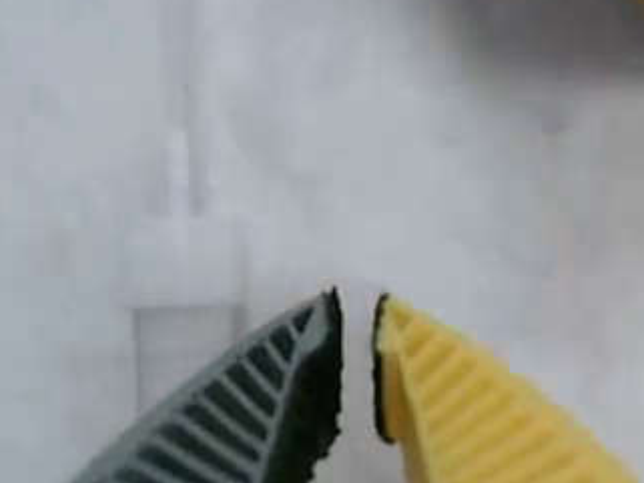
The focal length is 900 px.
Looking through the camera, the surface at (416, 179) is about 17.5 cm away.
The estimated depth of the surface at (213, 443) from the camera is 10.4 cm.
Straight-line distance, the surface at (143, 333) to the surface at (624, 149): 11.3 cm.
